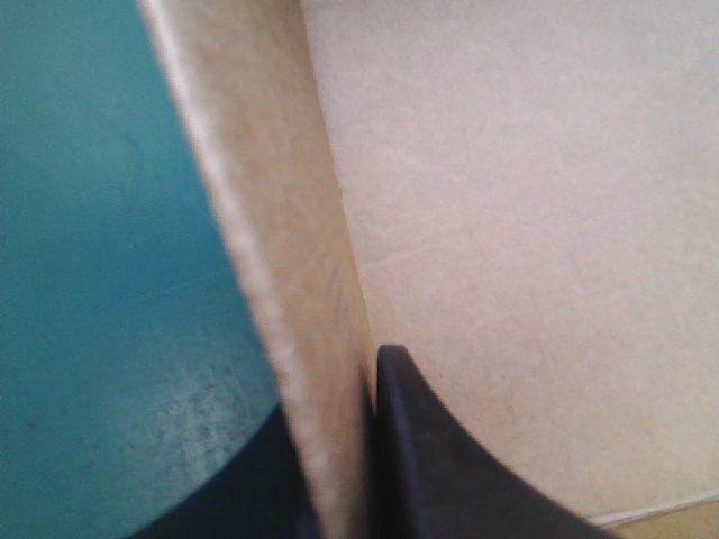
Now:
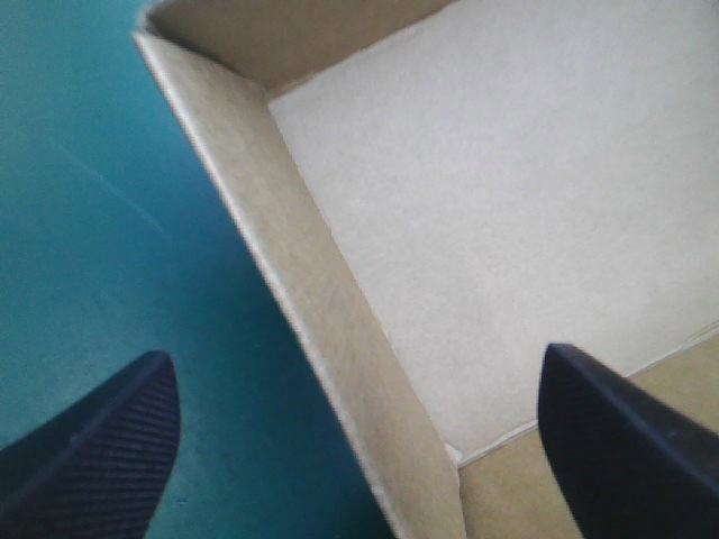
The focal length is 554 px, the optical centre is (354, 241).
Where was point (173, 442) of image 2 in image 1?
on the gripper
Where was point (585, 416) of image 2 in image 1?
on the gripper
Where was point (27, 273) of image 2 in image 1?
[105, 265]
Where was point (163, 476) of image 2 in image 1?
on the gripper
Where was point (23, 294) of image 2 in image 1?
[99, 284]
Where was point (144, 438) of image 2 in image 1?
on the gripper
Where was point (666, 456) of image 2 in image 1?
on the gripper
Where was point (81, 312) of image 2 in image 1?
[145, 306]
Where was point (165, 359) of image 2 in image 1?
on the gripper
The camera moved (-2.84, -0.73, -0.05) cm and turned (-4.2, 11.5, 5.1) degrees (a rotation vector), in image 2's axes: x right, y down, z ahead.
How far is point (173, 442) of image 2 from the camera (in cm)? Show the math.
Same point in image 1: it moves with the camera, so can't triangulate
Depth ~ 11.6 cm
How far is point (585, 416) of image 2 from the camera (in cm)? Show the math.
Same point in image 1: it moves with the camera, so can't triangulate
Depth ~ 9.9 cm
